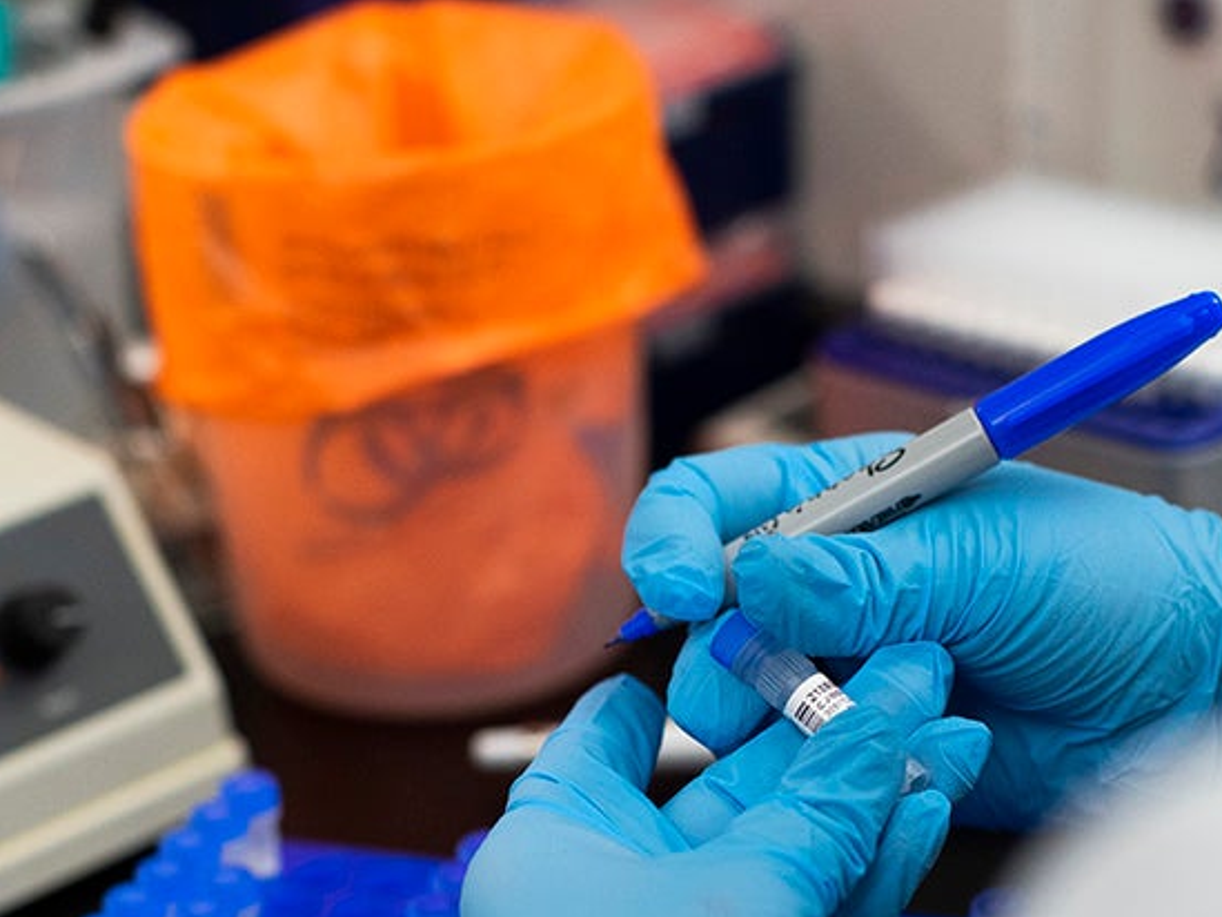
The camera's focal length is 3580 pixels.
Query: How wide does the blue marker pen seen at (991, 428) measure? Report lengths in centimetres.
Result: 1.2 centimetres
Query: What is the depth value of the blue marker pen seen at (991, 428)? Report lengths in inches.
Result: 29.6 inches
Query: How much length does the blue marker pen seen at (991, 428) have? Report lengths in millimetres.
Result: 144 millimetres
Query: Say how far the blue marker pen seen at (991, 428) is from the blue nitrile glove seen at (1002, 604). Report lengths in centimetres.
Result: 4.0 centimetres
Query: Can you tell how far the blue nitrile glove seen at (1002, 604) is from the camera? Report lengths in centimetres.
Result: 76.7 centimetres
